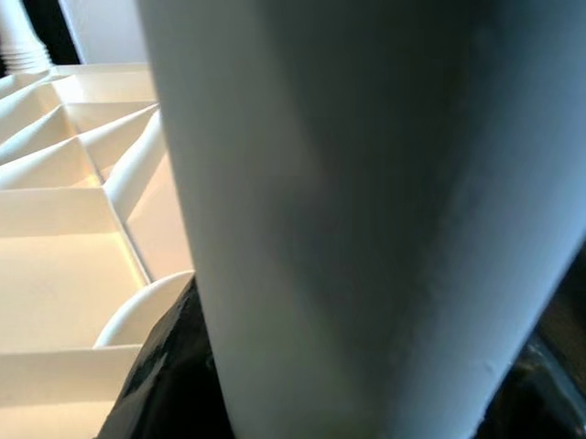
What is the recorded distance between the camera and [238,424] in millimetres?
61

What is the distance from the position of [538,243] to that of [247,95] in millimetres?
46

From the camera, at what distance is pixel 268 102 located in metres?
0.045

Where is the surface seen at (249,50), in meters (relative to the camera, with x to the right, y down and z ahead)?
(-0.005, -0.019, 0.044)

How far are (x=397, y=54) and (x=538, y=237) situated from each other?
0.034 m

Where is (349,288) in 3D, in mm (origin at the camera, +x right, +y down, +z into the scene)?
(8, 11, 52)

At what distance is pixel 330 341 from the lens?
55 mm

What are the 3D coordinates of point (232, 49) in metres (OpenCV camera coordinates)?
(-0.007, -0.020, 0.044)

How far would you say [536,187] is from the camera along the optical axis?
0.048 m

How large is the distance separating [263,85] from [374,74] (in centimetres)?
1.3

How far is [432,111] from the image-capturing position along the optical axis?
0.138 feet

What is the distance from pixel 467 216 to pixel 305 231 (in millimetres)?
21

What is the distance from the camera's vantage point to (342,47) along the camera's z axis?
0.134ft

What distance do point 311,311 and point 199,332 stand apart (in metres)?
0.022

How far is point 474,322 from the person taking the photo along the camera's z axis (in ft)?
0.180

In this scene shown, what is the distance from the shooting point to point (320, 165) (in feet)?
0.150

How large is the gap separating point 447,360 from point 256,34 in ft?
0.176

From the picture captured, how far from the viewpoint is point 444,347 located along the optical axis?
0.183ft
